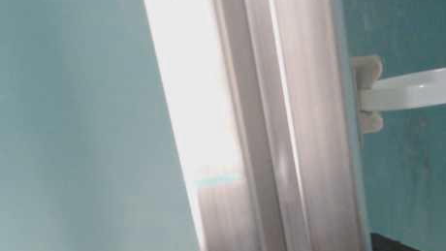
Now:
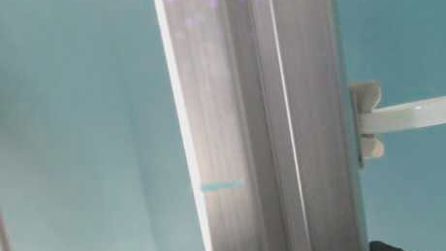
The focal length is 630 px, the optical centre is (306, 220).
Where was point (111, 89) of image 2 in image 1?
out of view
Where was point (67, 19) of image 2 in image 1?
out of view
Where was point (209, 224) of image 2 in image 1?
moved
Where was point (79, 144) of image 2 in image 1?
out of view
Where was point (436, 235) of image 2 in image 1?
out of view
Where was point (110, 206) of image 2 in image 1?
out of view
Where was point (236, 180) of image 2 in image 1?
moved
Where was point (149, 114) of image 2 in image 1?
out of view
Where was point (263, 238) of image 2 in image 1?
moved
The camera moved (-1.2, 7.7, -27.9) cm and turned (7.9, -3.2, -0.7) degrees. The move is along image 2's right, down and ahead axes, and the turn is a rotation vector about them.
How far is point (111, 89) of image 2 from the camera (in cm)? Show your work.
Match in image 1: out of view, so can't triangulate
Estimated depth: about 52.0 cm
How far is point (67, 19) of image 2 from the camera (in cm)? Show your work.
Match in image 1: out of view, so can't triangulate
Estimated depth: about 50.8 cm
